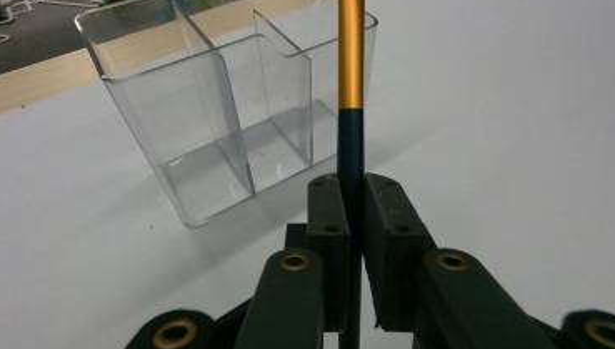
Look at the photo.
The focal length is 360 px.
How far away from the viewer does the box at (x=219, y=112) sit? Roughly is fine. Don't use digits.
Sixteen centimetres
Which of these is closer to the viewer: the stick at (x=350, y=106) or the surface at (x=65, y=77)?
The stick at (x=350, y=106)
From the camera's viewpoint, is the surface at (x=362, y=29) closer in than the surface at (x=377, y=45)? (yes/no)
Yes
Find the depth of the surface at (x=15, y=116). Roughly is fine. Don't use digits.
Twenty-eight centimetres
